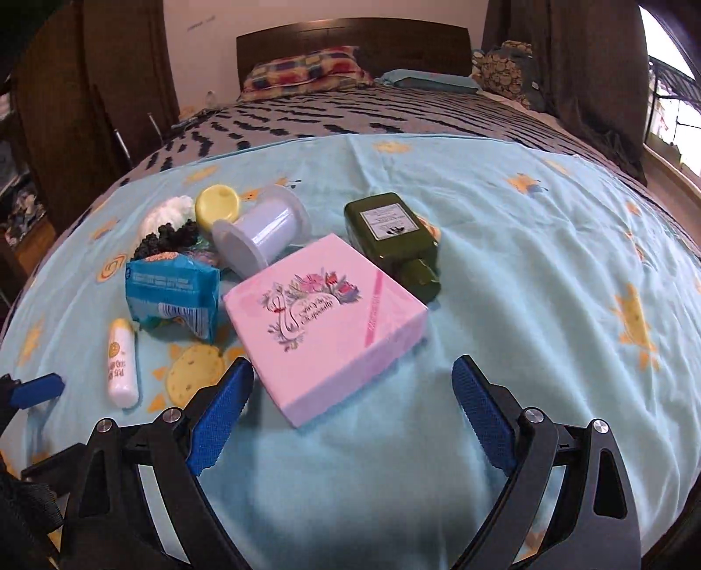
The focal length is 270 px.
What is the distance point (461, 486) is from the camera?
72mm

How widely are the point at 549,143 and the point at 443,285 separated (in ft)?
2.137

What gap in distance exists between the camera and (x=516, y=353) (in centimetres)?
10.5

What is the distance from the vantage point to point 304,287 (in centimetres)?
12.5

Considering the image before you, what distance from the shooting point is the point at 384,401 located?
10.4cm

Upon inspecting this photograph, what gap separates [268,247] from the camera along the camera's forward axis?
14.4cm

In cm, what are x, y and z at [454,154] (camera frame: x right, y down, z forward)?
(13.4, -17.1, 29.6)

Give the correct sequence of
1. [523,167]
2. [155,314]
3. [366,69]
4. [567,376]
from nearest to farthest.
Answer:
[567,376]
[155,314]
[523,167]
[366,69]

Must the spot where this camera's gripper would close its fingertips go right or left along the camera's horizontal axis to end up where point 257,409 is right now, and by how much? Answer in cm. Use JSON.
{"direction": "left", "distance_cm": 4.2}

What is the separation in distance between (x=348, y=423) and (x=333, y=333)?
3.7cm

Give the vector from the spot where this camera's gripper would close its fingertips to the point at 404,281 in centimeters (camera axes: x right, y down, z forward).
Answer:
(2.6, -4.0, 0.4)

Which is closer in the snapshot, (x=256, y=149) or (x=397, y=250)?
(x=397, y=250)

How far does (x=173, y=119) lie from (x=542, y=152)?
210.6 centimetres

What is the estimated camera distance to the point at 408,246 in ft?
0.457

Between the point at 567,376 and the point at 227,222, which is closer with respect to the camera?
the point at 567,376

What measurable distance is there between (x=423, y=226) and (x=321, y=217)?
3.55 inches

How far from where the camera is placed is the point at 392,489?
0.077 meters

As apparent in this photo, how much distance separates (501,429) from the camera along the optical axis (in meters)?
0.063

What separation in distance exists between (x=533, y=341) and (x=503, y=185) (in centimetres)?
19.8

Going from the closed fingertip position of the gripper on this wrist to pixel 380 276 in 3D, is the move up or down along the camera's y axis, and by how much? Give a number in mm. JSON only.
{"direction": "up", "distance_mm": 42}

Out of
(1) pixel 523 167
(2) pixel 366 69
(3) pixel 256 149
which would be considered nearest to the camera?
(1) pixel 523 167

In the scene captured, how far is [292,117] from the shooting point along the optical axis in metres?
0.619

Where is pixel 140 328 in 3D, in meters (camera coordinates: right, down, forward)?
(-0.144, 0.027, 0.144)

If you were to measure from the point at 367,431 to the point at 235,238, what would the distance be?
113 mm

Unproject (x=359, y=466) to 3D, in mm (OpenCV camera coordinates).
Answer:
(4, 67, 86)

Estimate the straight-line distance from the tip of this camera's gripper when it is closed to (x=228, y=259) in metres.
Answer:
0.091
